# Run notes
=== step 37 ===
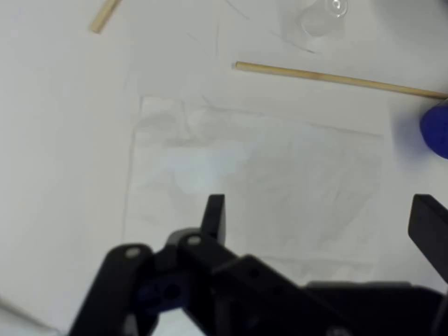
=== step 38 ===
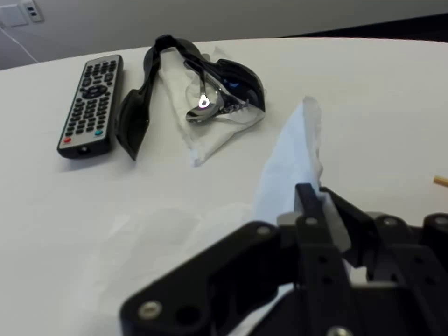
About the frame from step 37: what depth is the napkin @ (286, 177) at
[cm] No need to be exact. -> 27 centimetres
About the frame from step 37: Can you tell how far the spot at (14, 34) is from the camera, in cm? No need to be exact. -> 23 centimetres
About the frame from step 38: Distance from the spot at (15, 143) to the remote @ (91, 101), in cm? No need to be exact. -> 10 centimetres
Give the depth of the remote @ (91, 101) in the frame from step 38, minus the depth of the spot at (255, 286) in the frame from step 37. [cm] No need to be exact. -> 32 centimetres
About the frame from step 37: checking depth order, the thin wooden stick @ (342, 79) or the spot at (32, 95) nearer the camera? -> the spot at (32, 95)
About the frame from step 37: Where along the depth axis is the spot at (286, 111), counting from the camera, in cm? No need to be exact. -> 27 centimetres
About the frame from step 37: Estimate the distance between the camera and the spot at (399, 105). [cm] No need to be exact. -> 30 centimetres
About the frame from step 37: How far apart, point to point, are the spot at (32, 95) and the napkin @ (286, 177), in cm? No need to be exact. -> 19 centimetres
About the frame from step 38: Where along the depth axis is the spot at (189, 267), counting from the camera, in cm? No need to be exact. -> 10 centimetres
